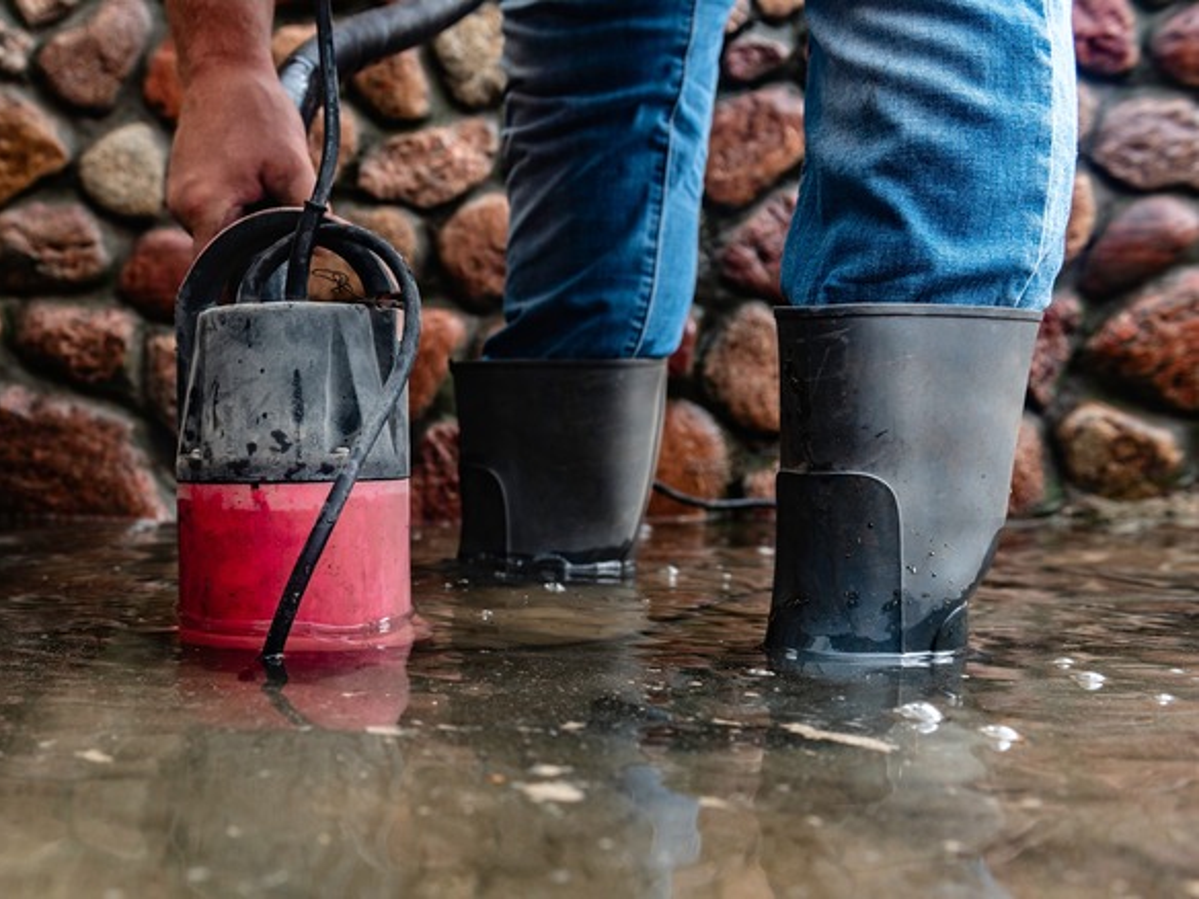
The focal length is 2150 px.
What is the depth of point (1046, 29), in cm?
124.3
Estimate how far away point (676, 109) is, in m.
1.59
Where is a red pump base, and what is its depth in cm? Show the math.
Position in the image: (267, 553)
Endpoints: (181, 557), (407, 575)
Apparent size = sqrt((407 - 181)**2 + (575 - 557)**2) = 227 px
Physical size ~ 13.9 cm
Distance from the camera = focal length * physical size / apparent size = 2150 * 13.9 / 227 = 131.7 cm
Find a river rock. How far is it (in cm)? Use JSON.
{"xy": [60, 462], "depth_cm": 223.2}
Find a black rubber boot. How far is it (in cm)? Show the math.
Position in the image: (890, 477)
Endpoints: (848, 661), (926, 308)
Apparent size = sqrt((926 - 848)**2 + (661 - 308)**2) = 362 px
Physical size ~ 21.5 cm
Distance from the camera = focal length * physical size / apparent size = 2150 * 21.5 / 362 = 127.7 cm
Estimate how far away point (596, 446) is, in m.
1.63
